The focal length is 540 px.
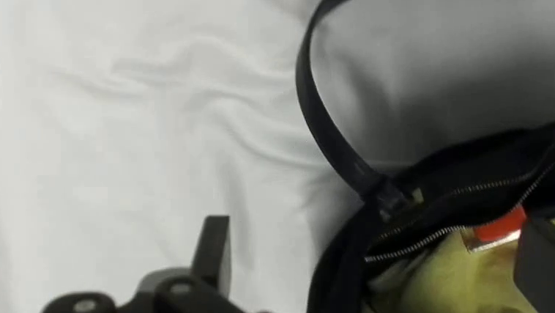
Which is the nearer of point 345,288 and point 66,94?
point 345,288

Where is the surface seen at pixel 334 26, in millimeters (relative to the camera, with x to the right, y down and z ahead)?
(37, -84, 347)

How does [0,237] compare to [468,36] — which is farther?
[0,237]

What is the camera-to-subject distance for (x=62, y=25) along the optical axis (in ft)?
1.223

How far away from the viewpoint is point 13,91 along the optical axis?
40.2 centimetres

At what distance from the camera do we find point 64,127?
40.9cm

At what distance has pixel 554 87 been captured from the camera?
349mm

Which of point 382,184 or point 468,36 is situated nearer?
point 382,184

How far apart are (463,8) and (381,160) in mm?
118

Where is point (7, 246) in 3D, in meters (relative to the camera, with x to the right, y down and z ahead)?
(-0.238, 0.079, 0.472)

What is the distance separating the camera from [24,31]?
37.9cm

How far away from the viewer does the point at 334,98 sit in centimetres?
37.0

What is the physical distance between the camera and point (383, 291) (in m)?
0.403

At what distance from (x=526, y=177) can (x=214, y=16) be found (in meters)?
0.217

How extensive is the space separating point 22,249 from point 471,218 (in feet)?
1.232

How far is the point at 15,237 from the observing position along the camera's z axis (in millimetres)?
468

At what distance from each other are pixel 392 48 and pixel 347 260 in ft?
0.477

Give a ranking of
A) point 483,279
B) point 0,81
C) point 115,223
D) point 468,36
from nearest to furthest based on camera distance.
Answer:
point 468,36 < point 483,279 < point 0,81 < point 115,223

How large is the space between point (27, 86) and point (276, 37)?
0.628ft

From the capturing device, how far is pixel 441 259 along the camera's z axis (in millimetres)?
379

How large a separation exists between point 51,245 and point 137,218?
3.59 inches

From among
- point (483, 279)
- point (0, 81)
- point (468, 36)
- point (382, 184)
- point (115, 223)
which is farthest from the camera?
point (115, 223)

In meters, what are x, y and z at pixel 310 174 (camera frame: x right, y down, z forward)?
(0.025, 0.014, 0.398)
